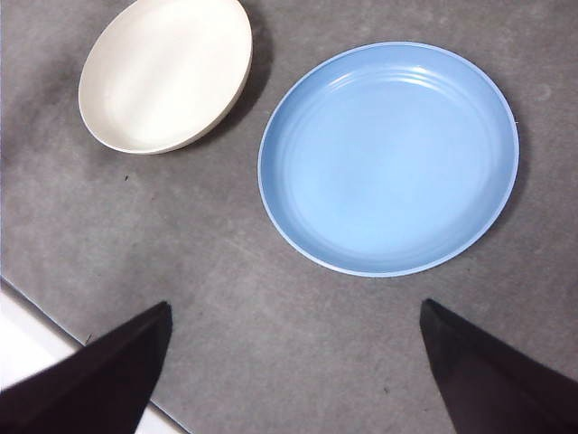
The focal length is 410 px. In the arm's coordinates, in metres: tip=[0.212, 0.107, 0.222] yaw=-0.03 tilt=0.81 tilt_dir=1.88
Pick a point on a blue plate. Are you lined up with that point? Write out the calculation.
Blue plate: pixel (388, 154)
Where the gripper would land if it went straight down: (385, 354)
Gap right in the picture ≈ 0.015 m
Gap up in the picture ≈ 0.157 m
Picture right, in the arm's axes = (cos(yaw), sin(yaw)) = (cos(-0.03), sin(-0.03)) = (1.000, -0.030)
Picture up, in the arm's axes = (-sin(yaw), cos(yaw)) = (0.030, 1.000)
Move = gap right × picture right + gap up × picture up = 0.015 × (1.000, -0.030) + 0.157 × (0.030, 1.000) = (0.020, 0.157) m
Goal = tip + move = (0.212, 0.107) + (0.020, 0.157) = (0.232, 0.264) m
Length of the move = √(0.020² + 0.157²) = 0.158 m
Lined up (within 0.02 m)? 0.158 ≥ 0.02, so no
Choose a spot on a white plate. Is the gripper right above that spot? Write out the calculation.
White plate: pixel (165, 72)
Where the gripper would land if it went straight down: (385, 354)
Gap right in the picture ≈ -0.207 m
Gap up in the picture ≈ 0.284 m
Picture right, in the arm's axes = (cos(yaw), sin(yaw)) = (cos(-0.03), sin(-0.03)) = (1.000, -0.030)
Picture up, in the arm's axes = (-sin(yaw), cos(yaw)) = (0.030, 1.000)
Move = gap right × picture right + gap up × picture up = -0.207 × (1.000, -0.030) + 0.284 × (0.030, 1.000) = (-0.198, 0.290) m
Goal = tip + move = (0.212, 0.107) + (-0.198, 0.290) = (0.014, 0.397) m
Length of the move = √((-0.198)² + 0.290²) = 0.351 m
Lined up (within 0.02 m)? 0.351 ≥ 0.02, so no
